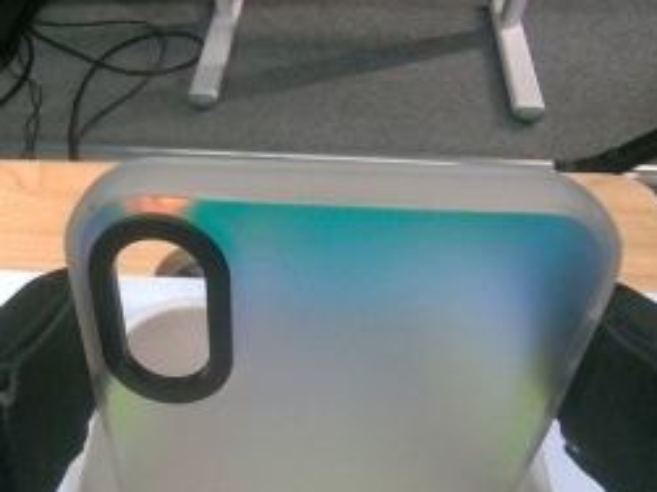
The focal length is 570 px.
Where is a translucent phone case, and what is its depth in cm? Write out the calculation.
Pixel: (320, 459)
Edge pixels: (92, 371), (571, 371)
Size in pixels = 571 − 92 = 479 px
Actual size ≈ 6.4 cm
Distance from the camera = focal length × actual size ÷ size in pixels = 570 × 6.4 ÷ 479 = 7.6 cm
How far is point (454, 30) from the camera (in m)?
1.530
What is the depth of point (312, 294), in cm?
6.9
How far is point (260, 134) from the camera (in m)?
1.326
